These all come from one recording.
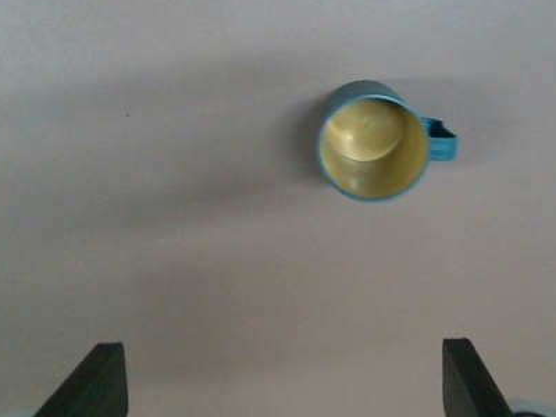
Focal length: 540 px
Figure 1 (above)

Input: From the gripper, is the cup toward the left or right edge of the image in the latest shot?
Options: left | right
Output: right
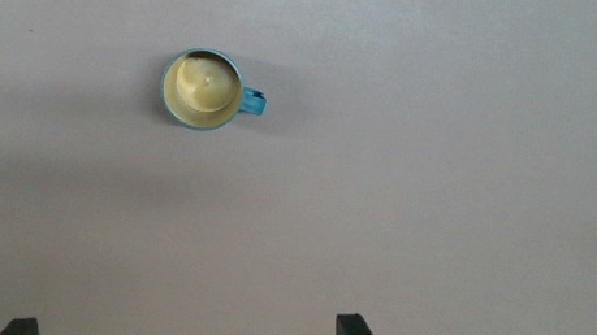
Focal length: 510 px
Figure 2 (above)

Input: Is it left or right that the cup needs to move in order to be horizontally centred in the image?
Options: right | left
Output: right
